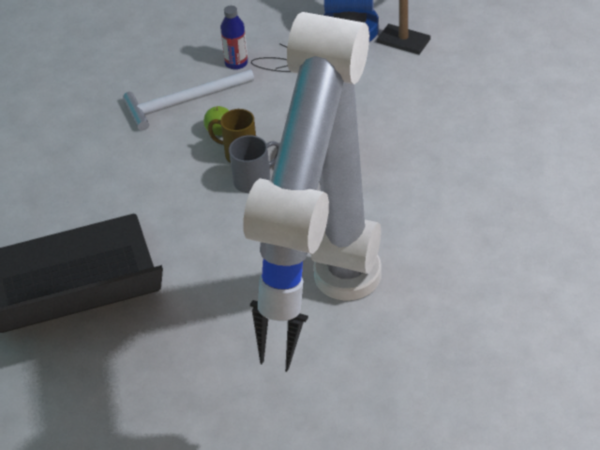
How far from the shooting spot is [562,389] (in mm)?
2587

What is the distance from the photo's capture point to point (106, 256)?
2864 millimetres

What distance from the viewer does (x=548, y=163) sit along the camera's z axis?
2997 mm

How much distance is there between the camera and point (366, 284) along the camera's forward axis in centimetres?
274.5

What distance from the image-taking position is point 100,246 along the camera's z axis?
288.6 cm

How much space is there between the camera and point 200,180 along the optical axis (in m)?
3.020

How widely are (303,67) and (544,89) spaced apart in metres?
1.007

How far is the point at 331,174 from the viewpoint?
2.531 m

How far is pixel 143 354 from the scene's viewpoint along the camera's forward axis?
106.22 inches

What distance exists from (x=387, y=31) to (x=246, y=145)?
1.750 feet

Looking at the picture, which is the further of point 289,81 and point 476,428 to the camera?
point 289,81

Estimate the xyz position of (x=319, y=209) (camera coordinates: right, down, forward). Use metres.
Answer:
(0.030, -0.024, 2.247)

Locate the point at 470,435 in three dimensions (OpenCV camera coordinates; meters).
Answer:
(0.303, 0.375, 2.528)

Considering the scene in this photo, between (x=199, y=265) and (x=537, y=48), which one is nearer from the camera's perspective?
(x=199, y=265)

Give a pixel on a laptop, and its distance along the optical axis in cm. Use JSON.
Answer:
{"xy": [74, 269], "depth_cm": 284.4}

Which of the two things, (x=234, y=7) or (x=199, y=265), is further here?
(x=234, y=7)

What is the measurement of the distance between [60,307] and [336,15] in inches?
40.55

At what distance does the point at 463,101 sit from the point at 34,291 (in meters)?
1.032

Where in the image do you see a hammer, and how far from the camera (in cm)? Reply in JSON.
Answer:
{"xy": [180, 97], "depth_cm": 317.9}
